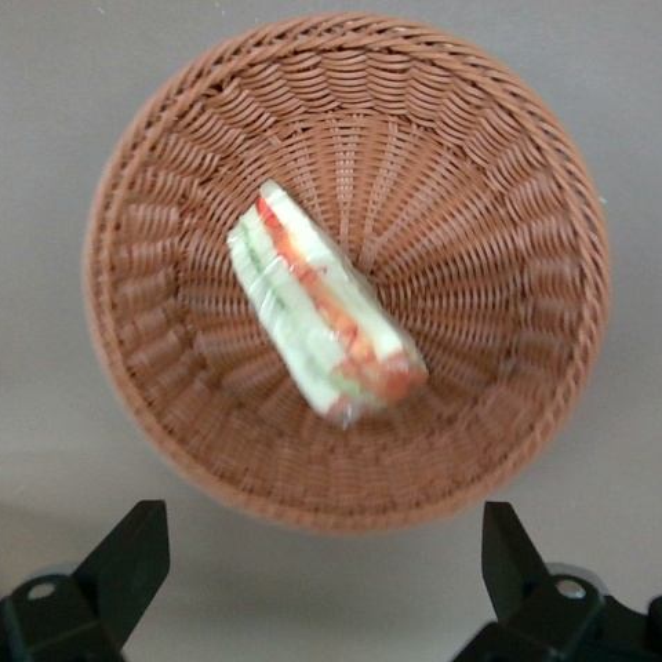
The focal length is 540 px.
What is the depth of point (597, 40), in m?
0.307
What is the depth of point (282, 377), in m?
0.358
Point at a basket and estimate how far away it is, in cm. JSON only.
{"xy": [476, 262], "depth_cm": 33.4}
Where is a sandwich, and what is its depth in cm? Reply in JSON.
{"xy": [323, 305], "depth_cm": 25.0}
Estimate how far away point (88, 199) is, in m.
0.342
